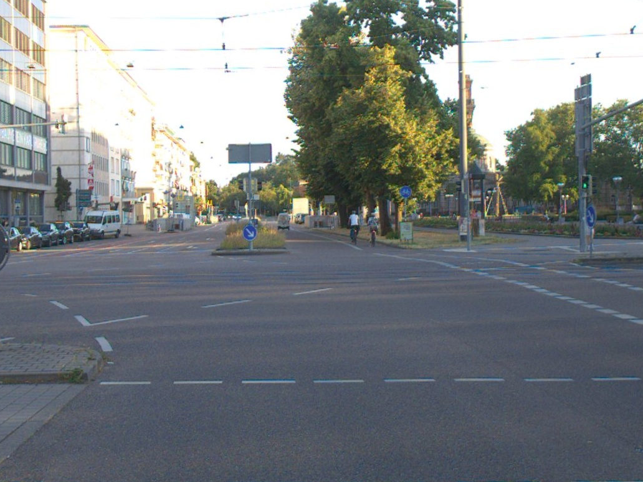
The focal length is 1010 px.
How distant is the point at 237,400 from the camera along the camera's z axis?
28.9 ft

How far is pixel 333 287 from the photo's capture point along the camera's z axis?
68.7 ft

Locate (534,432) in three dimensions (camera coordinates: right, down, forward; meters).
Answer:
(1.59, 1.36, 7.62)

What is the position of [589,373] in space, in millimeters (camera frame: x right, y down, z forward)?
(2727, 1284, 10424)

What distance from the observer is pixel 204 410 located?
8.32m

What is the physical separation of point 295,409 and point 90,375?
2.46m

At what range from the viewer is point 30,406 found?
328 inches

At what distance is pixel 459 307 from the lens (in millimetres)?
17025

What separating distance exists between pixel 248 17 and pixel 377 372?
12.2 metres

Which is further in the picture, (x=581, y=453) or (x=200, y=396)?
(x=200, y=396)

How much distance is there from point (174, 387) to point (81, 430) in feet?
6.66

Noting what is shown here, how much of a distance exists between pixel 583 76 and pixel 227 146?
16106 millimetres

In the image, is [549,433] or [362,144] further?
[362,144]

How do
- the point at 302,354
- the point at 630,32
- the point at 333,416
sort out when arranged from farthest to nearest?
the point at 630,32, the point at 302,354, the point at 333,416

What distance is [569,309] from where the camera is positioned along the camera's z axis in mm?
16618

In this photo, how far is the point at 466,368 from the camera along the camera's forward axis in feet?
35.3

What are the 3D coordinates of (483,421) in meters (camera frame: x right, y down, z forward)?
(1.26, 1.34, 7.95)

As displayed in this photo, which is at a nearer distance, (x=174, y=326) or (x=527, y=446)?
(x=527, y=446)

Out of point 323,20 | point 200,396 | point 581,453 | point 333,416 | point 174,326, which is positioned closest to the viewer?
point 581,453

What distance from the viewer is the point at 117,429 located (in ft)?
24.9

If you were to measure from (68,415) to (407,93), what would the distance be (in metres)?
61.6

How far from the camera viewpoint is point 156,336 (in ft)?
43.5

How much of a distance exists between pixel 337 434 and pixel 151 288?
1480cm
